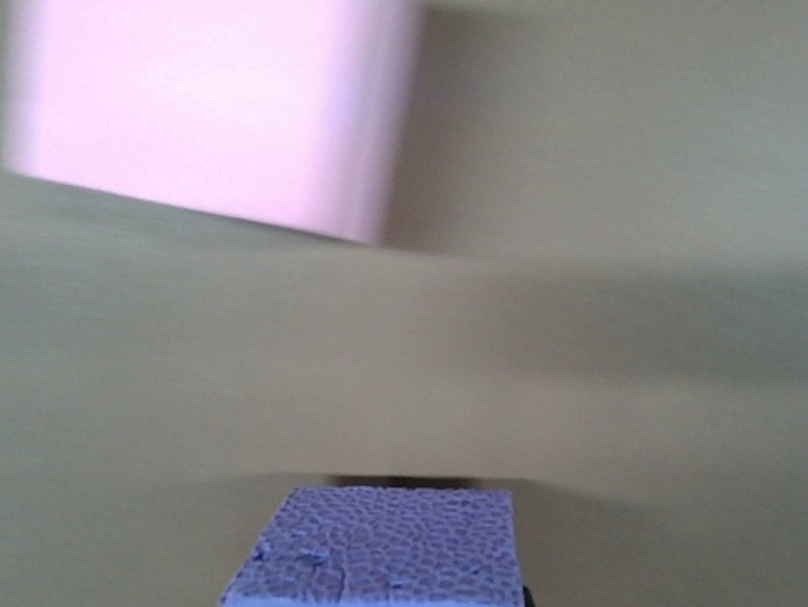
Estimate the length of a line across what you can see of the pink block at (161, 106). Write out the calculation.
Real size ≈ 11.1 cm
Endpoints: (8, 99), (401, 119)
Size in the image = √((401 − 8)² + (119 − 99)²) = 394 px
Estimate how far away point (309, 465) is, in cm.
19.3
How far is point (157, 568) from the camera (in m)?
0.205
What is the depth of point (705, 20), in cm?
16.0
